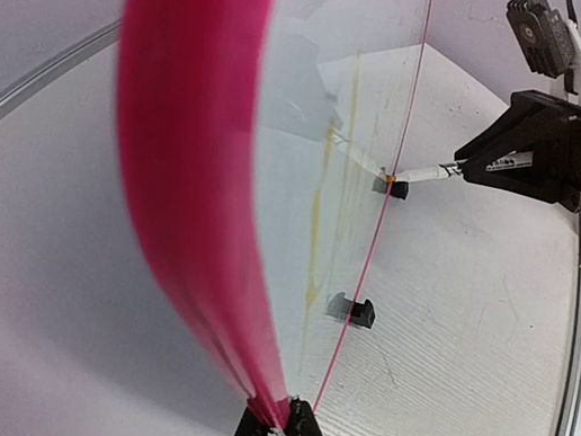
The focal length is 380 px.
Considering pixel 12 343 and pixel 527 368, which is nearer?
pixel 12 343

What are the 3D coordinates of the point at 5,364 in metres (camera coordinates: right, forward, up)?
(-0.217, 0.221, -0.112)

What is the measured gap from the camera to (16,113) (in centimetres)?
32.6

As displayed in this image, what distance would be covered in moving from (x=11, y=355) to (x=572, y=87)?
18.04 inches

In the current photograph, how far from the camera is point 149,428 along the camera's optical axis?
0.24 m

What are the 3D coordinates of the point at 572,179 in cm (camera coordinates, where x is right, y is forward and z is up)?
(19.6, 21.6, 2.7)

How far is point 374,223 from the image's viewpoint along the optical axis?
1.251ft

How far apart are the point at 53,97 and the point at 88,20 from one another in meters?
0.14

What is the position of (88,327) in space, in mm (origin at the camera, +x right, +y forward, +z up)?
(-155, 258, -84)

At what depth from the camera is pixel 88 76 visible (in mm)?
375

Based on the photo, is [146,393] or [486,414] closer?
[146,393]

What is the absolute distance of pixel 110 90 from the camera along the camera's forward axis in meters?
0.37

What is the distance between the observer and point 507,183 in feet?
0.76

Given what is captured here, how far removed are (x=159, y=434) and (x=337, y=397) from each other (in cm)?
14.3

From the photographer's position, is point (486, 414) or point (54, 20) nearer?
point (486, 414)

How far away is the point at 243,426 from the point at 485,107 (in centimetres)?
65.2

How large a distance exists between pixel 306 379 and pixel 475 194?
325 mm

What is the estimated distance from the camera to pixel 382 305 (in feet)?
1.12

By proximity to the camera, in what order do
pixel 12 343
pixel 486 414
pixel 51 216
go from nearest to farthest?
1. pixel 12 343
2. pixel 51 216
3. pixel 486 414

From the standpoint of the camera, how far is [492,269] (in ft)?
1.33

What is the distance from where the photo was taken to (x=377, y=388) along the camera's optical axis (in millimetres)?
301

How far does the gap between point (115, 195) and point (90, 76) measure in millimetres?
169

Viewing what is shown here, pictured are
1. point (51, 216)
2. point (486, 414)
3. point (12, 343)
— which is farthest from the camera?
point (486, 414)
